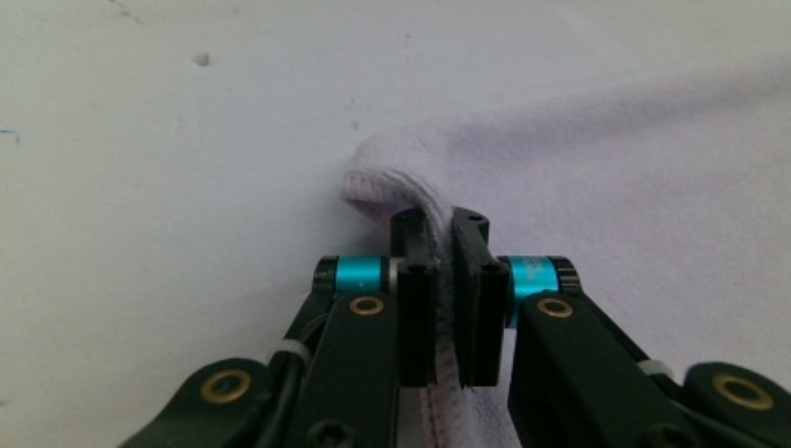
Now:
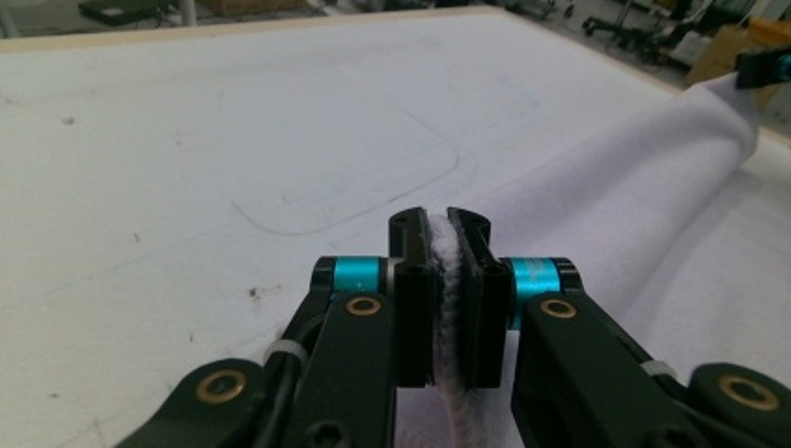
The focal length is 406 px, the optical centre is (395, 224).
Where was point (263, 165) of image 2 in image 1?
[477, 188]
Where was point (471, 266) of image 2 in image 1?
on the gripper
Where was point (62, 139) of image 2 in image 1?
[193, 93]
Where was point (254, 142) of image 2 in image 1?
[460, 139]
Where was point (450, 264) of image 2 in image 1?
moved
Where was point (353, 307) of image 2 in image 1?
on the gripper
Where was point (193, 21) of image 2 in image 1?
out of view
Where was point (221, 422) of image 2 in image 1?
on the gripper
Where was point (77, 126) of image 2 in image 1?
[213, 70]
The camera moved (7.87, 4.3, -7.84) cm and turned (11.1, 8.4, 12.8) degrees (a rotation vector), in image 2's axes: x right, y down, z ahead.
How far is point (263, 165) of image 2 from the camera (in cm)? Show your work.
Match in image 1: (477, 188)
Lens distortion: small
Corrected for the turn = (477, 188) rotated by (-11.1, -8.4, -12.8) degrees = (416, 256)
Shift in x = 416 - 263 = 153 px
Pixels from centre = 416 - 395 = 21 px
Depth = (focal length × move right - pixels from centre × move ahead) / shift = (406 × 7.87 - 21 × (-7.84)) / 153 = (3195.22 - (-164.64)) / 153 = 3359.86 / 153 = 22.0 cm
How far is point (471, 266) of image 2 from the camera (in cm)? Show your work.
Match in image 1: it moves with the camera, so can't triangulate
Estimated depth ≈ 8.3 cm
